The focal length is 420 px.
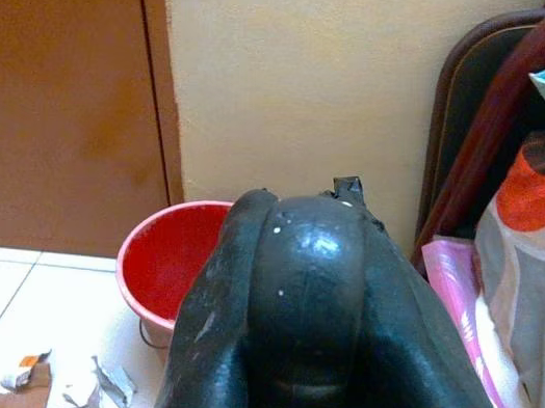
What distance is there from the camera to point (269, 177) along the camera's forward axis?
80.0cm

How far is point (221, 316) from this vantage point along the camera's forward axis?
0.06 meters

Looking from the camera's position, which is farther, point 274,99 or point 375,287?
point 274,99

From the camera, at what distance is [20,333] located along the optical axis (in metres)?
0.86

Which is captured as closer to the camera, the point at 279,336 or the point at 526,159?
the point at 279,336

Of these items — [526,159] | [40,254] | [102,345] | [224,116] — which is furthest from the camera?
[40,254]

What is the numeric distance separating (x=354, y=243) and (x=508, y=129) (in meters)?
0.56

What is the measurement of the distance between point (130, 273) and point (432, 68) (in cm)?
57.2

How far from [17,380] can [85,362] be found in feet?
0.38

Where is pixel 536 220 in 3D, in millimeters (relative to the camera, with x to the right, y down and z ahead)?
(297, 18, 480)

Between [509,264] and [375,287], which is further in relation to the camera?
[509,264]

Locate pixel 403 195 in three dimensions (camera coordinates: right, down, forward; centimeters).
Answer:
(24.3, -1.7, 78.9)

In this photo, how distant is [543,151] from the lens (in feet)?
1.59

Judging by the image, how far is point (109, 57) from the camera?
664mm

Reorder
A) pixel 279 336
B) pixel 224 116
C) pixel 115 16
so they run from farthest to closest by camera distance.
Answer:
1. pixel 224 116
2. pixel 115 16
3. pixel 279 336

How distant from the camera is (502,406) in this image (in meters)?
0.48

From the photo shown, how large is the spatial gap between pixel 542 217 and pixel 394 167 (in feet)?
0.99

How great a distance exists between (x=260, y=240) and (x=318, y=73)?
626 mm

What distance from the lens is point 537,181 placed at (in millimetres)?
484

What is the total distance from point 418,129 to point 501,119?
173mm

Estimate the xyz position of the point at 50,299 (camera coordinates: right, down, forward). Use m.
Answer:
(-0.480, 0.206, 0.915)

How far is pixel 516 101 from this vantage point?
0.51m

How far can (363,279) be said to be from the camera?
6.2cm
